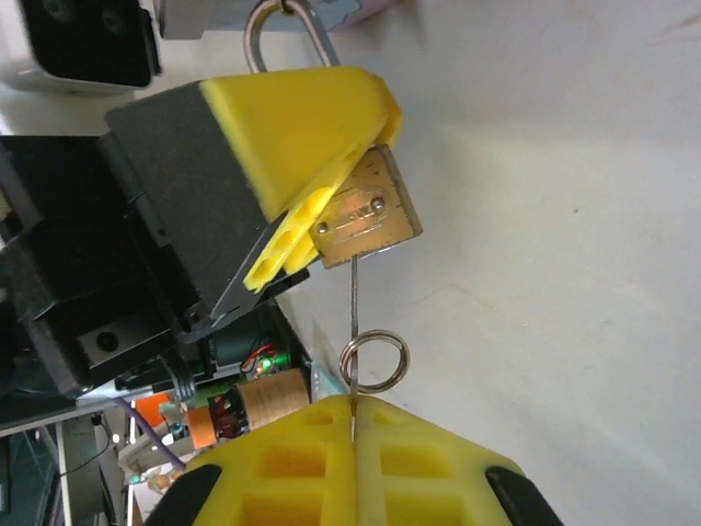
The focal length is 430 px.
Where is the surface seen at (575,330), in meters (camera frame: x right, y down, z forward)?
(0.053, 0.016, 0.100)

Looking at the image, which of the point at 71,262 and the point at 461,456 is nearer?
the point at 461,456

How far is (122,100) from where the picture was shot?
0.154 m

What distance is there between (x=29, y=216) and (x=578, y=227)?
0.131 metres

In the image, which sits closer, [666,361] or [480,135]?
[666,361]

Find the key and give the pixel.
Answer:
(353,296)

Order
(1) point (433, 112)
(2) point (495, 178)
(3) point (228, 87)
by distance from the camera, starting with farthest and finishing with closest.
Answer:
(1) point (433, 112) → (2) point (495, 178) → (3) point (228, 87)

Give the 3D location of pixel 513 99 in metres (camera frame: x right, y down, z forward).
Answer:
(0.040, -0.040, 0.105)

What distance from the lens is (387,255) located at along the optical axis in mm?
186

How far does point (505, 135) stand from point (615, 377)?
6.2 centimetres

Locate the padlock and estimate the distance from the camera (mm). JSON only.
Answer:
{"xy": [367, 214], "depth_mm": 112}

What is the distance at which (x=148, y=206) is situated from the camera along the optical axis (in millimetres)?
119

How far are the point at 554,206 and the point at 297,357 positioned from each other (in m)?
0.318

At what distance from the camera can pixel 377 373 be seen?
0.222 meters

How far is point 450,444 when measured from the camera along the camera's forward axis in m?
0.071

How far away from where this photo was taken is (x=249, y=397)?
1.079ft

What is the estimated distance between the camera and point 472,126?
0.393 ft

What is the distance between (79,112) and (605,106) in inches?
5.94

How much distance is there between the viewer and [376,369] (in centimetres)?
22.2
